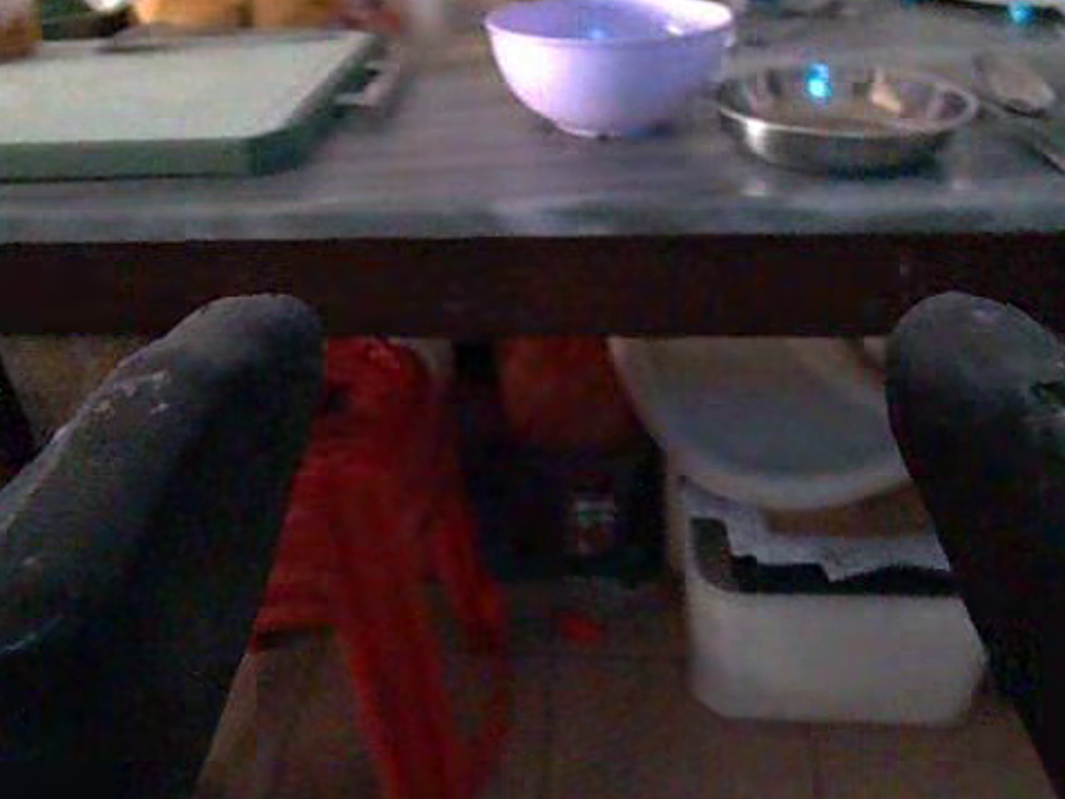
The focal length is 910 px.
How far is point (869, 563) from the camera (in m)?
0.83
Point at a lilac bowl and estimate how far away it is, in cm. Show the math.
Position in the image: (608, 61)
Edge pixels: (496, 64), (724, 64)
Size in the image = 724 - 496 = 228 px
Physical size ≈ 12.2 cm
Distance from the camera = focal length * physical size / size in the image = 910 * 12.2 / 228 = 48.7 cm
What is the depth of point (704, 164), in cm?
45.8
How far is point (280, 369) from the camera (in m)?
0.09
